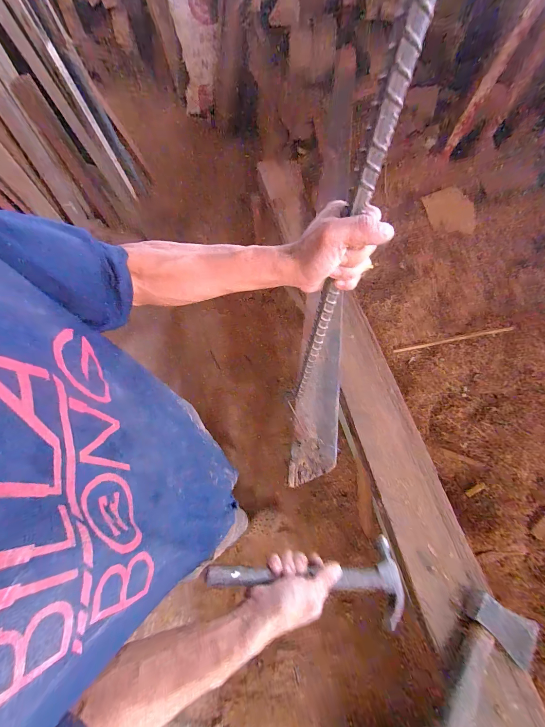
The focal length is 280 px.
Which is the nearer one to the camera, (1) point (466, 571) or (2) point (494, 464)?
(1) point (466, 571)

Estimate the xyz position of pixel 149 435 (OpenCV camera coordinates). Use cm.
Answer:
(-15.4, 9.0, 34.9)

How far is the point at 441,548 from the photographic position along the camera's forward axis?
20.50 inches

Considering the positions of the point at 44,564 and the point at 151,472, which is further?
the point at 151,472

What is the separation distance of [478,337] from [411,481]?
60.7 centimetres

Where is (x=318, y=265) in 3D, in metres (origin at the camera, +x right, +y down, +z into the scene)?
(0.048, -0.102, 0.291)

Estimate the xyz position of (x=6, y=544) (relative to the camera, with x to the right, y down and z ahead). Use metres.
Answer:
(-0.156, 0.106, 0.164)

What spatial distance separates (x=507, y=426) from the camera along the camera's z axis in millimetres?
825

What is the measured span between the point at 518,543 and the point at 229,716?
106.2cm

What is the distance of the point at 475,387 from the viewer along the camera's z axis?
0.882m

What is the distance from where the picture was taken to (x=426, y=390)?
0.932 meters

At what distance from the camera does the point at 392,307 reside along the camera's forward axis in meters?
1.039

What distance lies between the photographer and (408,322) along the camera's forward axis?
3.349ft

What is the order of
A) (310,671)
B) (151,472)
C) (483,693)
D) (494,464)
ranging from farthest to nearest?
(310,671) → (494,464) → (483,693) → (151,472)

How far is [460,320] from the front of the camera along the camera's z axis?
98.6 cm

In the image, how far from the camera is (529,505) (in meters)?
0.760

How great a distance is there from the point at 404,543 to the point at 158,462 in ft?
1.615

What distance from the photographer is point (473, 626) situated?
452mm

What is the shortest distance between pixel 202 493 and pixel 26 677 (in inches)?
10.40

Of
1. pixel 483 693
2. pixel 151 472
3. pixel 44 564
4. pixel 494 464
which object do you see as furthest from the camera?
pixel 494 464

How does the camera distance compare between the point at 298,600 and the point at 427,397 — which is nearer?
the point at 298,600

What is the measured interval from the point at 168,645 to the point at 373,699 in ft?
3.414

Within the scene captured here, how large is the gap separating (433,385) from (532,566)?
534mm
